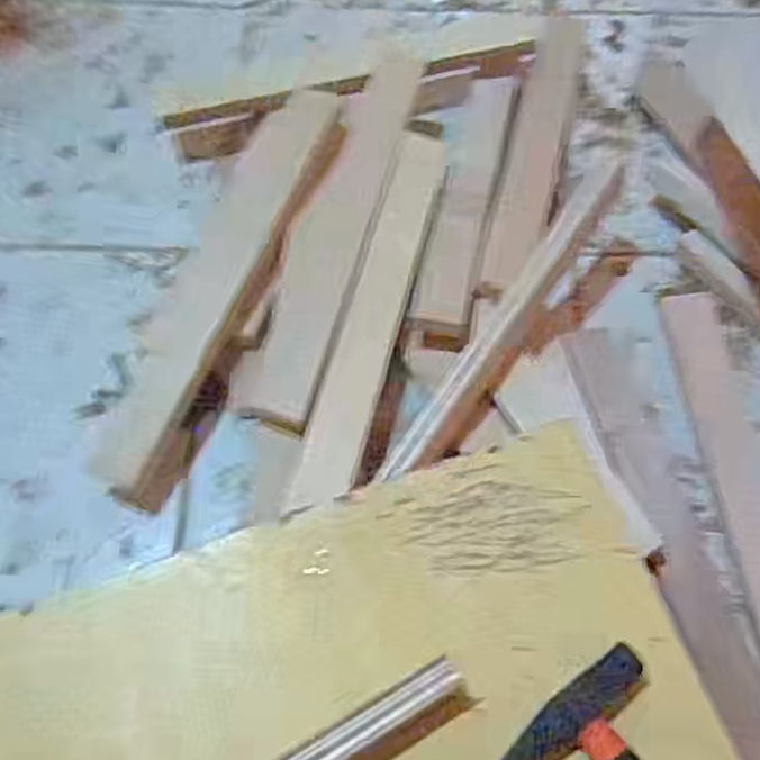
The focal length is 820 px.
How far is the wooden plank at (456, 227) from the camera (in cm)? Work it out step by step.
Opposite edges: (496, 78), (438, 345)
Real size ~ 22.5 cm
Size in the image = sqrt((496 - 438)**2 + (345 - 78)**2) = 273 px
Distance from the camera = focal length * real size / size in the image = 820 * 22.5 / 273 = 67.6 cm
